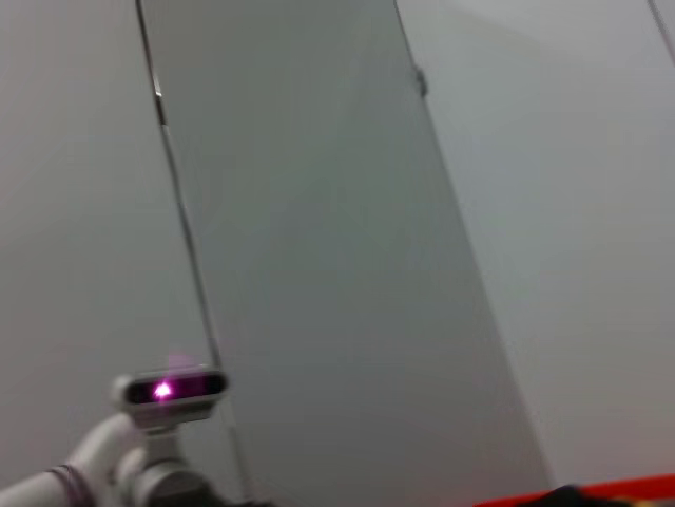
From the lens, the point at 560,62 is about 72.5 cm away.
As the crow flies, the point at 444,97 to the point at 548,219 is 24.0 cm.
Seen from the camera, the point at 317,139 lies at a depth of 83.4 cm.
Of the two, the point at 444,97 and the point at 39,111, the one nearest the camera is the point at 39,111.
